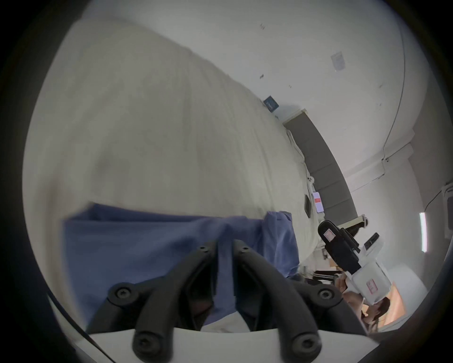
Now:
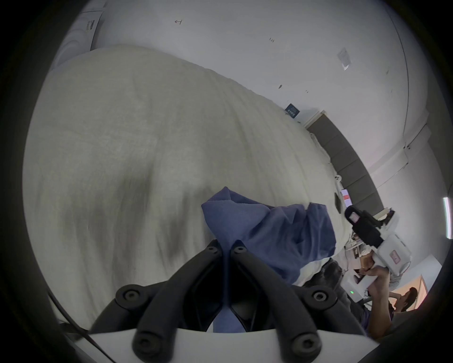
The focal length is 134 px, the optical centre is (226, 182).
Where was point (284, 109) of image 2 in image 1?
[262, 100]
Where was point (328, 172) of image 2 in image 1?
[301, 172]
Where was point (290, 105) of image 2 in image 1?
[269, 97]
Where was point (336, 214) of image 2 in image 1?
[305, 219]
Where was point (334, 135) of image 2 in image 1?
[312, 135]
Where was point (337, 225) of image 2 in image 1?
[305, 231]
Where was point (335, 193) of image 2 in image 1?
[306, 196]
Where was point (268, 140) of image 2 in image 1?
[227, 127]
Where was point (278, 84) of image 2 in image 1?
[260, 73]
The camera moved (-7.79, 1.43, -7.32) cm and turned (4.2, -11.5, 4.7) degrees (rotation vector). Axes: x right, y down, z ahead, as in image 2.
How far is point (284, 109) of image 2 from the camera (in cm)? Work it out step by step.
In image 1: (262, 100)
Lens distortion: too large to triangulate
Estimated depth ≈ 114.0 cm
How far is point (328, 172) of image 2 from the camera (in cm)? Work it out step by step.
In image 1: (301, 172)
Lens distortion: too large to triangulate
Estimated depth ≈ 79.1 cm
